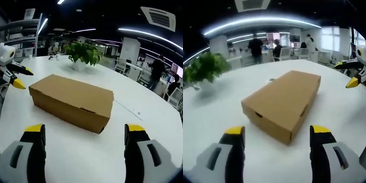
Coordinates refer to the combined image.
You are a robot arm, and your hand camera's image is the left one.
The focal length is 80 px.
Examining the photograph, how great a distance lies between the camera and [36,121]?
21.9 cm

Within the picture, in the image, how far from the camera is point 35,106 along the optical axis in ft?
0.901

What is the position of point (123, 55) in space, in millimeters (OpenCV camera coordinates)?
(2257, -2471, 4885)

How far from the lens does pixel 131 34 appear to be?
3.660 metres

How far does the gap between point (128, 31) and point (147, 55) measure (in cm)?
222.5

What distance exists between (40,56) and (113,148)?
1798 mm

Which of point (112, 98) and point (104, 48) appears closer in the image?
point (112, 98)

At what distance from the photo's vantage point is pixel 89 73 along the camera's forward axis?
753 mm

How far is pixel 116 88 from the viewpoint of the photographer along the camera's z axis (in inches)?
22.90

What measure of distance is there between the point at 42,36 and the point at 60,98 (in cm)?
703.1

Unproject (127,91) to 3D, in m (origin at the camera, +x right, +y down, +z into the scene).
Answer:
(0.275, -0.001, 0.578)

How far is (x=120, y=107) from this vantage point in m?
0.387

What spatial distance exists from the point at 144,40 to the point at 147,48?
2.583 ft

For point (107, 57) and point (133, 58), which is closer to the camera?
point (133, 58)

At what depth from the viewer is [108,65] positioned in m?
4.426

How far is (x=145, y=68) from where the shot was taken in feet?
8.093

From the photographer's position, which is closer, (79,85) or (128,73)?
(79,85)
